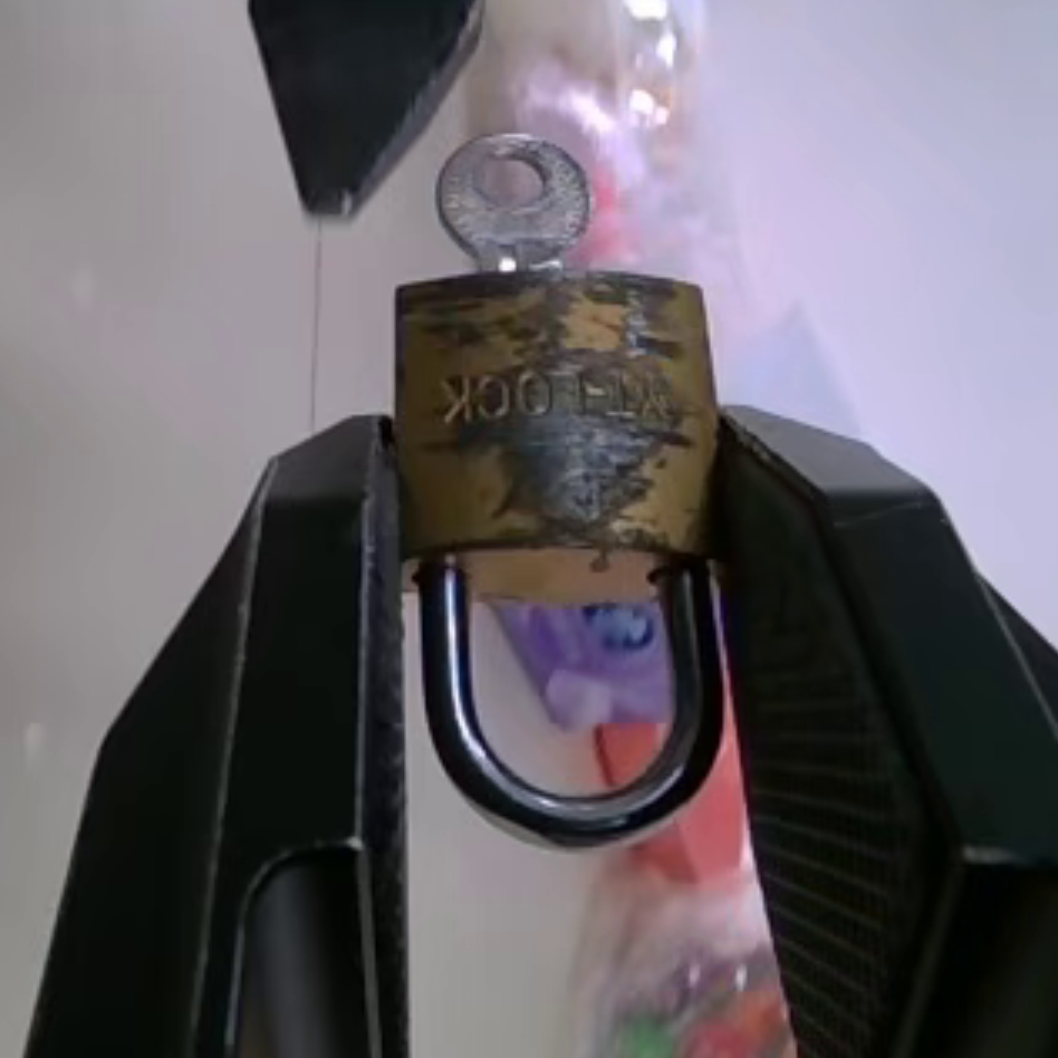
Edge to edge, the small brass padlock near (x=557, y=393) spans 0.8 inches.
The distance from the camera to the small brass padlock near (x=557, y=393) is 3.7 inches.
